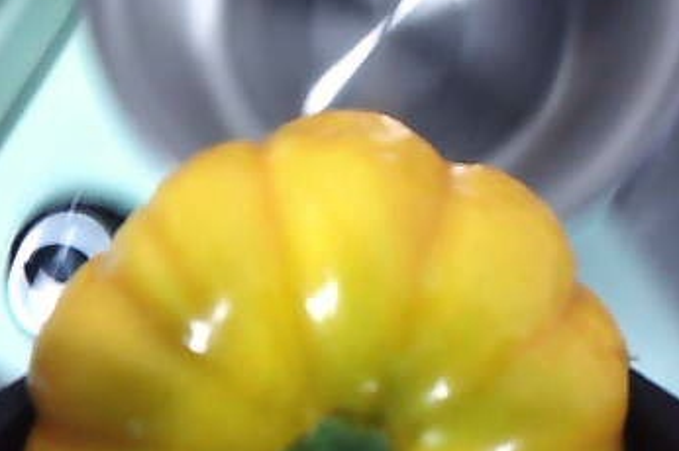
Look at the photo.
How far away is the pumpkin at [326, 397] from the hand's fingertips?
I'd put it at 2.9 cm.

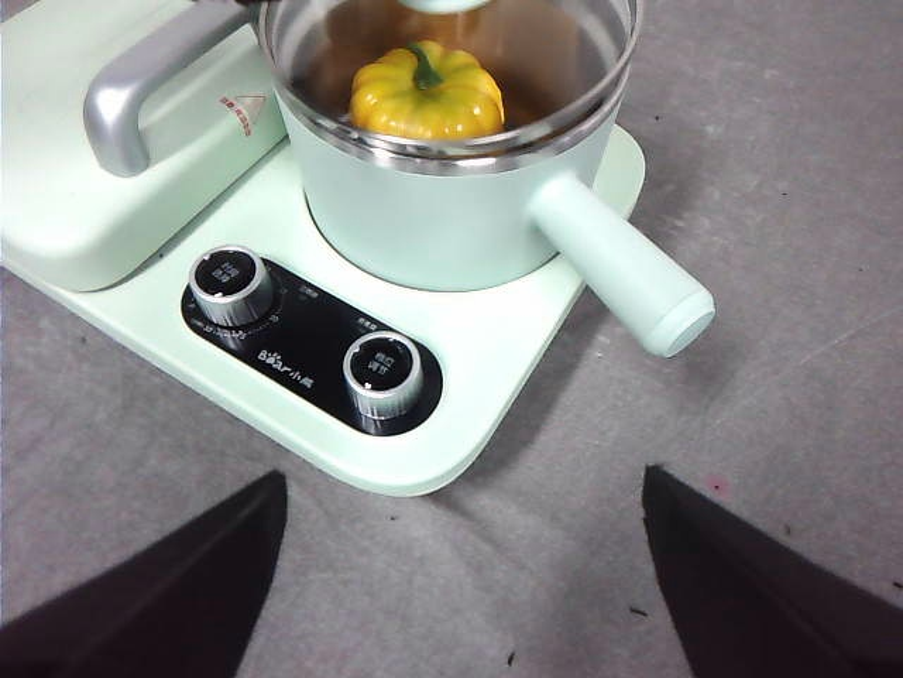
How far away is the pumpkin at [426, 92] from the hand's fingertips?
I'd put it at 24.1 cm.

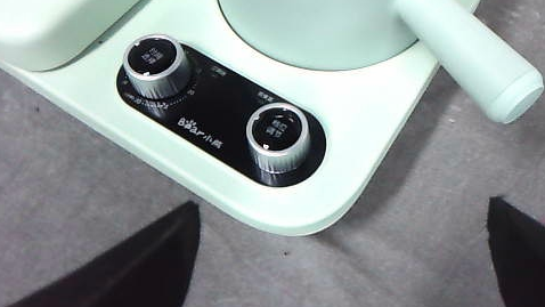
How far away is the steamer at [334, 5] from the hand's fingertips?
I'd put it at 15.9 cm.

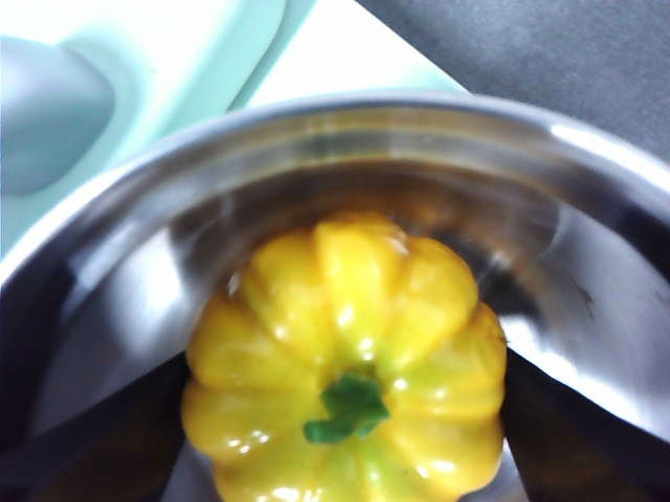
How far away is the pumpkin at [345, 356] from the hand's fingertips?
I'd put it at 2.9 cm.

